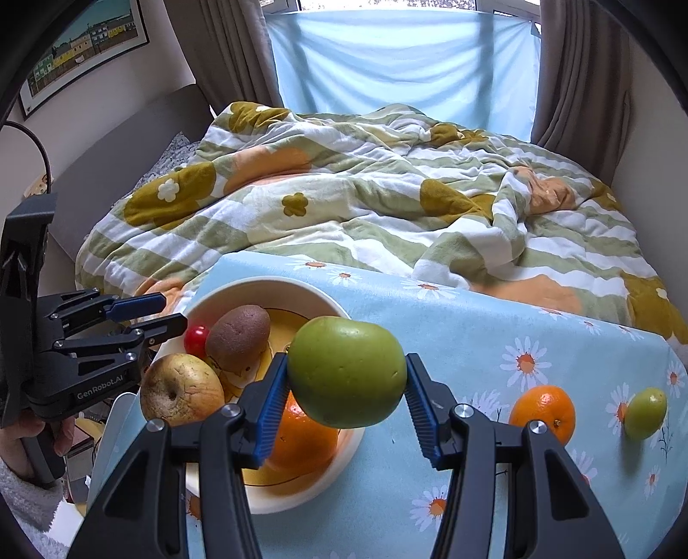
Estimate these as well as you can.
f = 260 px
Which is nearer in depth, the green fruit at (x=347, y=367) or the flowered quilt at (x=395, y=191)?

green fruit

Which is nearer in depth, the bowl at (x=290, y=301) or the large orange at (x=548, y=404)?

large orange

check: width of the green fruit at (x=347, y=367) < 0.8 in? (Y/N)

N

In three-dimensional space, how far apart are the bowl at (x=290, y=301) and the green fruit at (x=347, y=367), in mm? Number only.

154

